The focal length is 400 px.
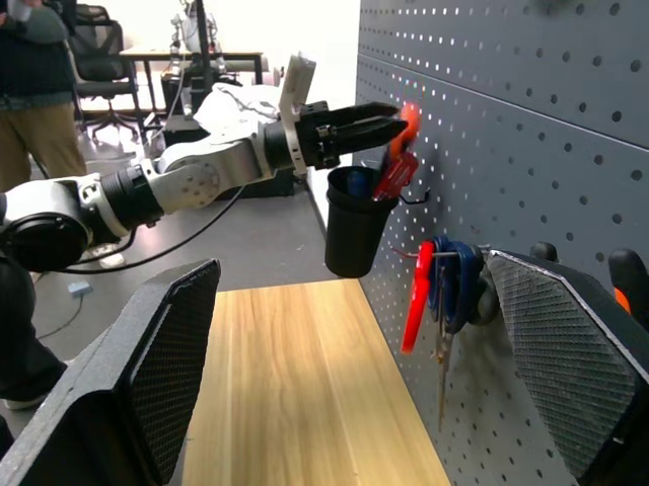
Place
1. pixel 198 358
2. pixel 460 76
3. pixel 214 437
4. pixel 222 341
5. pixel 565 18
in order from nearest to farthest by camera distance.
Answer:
1. pixel 198 358
2. pixel 565 18
3. pixel 460 76
4. pixel 214 437
5. pixel 222 341

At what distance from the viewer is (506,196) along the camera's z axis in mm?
310

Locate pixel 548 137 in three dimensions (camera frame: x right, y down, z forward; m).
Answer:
(0.151, -0.069, 0.260)

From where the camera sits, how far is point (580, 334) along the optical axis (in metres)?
0.07

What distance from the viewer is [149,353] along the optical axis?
0.06 m

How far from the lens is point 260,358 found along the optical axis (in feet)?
1.92

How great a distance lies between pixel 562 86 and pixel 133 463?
288 millimetres

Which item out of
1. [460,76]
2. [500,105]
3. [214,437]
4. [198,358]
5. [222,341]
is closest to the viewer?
[198,358]

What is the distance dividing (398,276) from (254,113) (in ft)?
0.98

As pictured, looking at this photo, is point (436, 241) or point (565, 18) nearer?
point (565, 18)

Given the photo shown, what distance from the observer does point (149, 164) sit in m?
0.39

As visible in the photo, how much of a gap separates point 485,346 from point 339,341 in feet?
1.00

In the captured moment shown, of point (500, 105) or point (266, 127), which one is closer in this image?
point (500, 105)

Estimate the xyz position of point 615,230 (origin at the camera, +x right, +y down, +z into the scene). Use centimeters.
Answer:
(16.6, -0.7, 22.1)

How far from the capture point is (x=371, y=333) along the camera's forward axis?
0.63 meters

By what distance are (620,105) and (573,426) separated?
0.21m

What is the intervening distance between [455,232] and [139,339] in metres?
0.37

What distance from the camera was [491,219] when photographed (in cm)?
33.3

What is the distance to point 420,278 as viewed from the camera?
304mm

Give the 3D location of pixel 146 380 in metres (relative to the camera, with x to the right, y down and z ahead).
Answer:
(-0.027, 0.022, 0.063)

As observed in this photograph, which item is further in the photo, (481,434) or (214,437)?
(214,437)

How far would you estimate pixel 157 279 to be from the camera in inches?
3.21

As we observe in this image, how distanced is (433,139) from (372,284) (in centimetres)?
31.6
